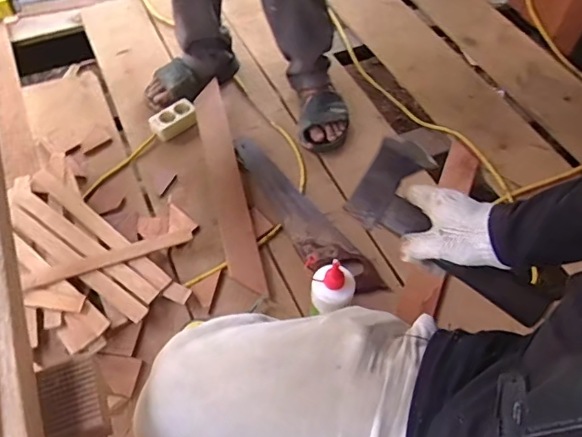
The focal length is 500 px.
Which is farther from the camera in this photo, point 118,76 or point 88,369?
point 118,76

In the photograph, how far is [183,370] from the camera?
19.04 inches

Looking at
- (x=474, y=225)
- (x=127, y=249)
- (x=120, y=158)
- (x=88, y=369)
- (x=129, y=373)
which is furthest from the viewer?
(x=120, y=158)

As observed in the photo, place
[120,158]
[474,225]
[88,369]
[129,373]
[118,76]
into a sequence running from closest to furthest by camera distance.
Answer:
[88,369], [474,225], [129,373], [120,158], [118,76]

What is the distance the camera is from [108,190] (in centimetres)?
108.5

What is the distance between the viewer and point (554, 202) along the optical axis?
50.2 cm

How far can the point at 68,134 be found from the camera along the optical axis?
113.7 centimetres

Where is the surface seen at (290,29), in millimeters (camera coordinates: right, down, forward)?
(-1, -392, 1036)

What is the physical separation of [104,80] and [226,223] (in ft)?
1.953

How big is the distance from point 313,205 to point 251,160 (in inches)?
7.13

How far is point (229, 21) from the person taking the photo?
55.61 inches

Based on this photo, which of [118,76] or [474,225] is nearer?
[474,225]

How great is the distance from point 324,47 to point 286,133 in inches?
8.23

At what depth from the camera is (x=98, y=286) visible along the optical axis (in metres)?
0.904

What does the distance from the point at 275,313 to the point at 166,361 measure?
1.390ft

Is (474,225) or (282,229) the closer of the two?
(474,225)

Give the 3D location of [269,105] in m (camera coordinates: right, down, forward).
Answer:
(-0.053, -0.279, 1.226)

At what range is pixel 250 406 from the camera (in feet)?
1.467

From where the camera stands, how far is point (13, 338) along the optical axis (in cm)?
41.1

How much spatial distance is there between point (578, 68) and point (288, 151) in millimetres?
803

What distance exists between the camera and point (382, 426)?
1.465 feet

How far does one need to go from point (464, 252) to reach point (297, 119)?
71.6 cm

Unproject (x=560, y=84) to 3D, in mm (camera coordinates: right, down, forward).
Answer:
(678, -336, 1249)
